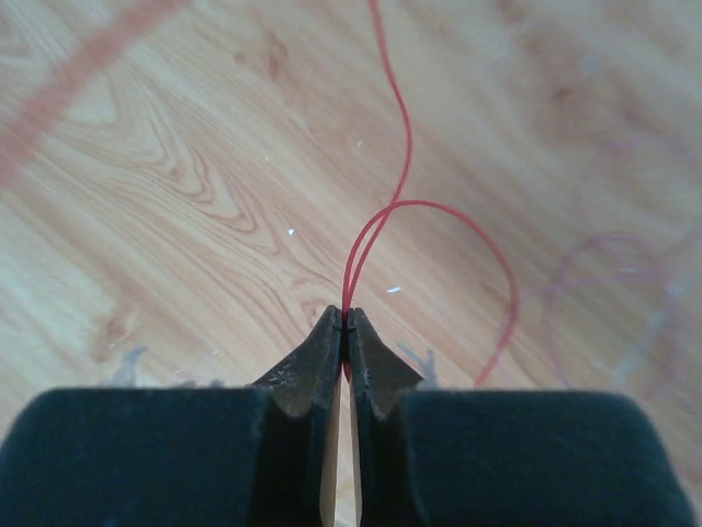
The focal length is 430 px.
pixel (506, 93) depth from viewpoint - 23.3 cm.
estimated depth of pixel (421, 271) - 23.3 cm.
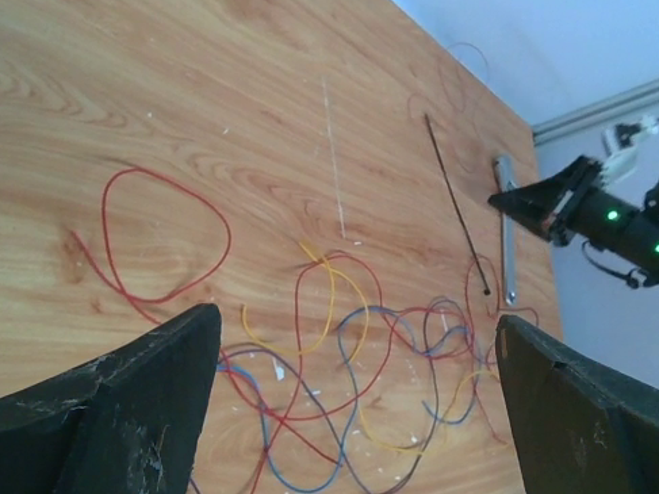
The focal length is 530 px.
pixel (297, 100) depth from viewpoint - 49.5 cm.
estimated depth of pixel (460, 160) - 72.2 cm.
